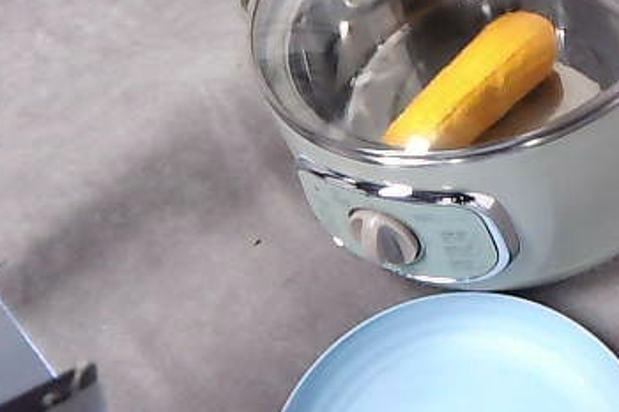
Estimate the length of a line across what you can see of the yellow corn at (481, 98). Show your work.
Physical size ≈ 4.3 cm
Edges: (450, 62), (500, 119)
Size in pixels = √((500 - 450)² + (119 - 62)²) = 76 px
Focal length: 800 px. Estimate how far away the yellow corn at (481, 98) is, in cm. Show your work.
Depth = focal length · physical size / size in pixels = 800 · 4.3 / 76 = 45.3 cm
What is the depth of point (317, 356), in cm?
47.3
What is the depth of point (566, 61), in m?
0.49
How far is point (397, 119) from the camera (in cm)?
45.0
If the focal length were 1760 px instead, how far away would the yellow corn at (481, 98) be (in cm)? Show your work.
Depth = focal length · physical size / size in pixels = 1760 · 4.3 / 76 = 99.6 cm
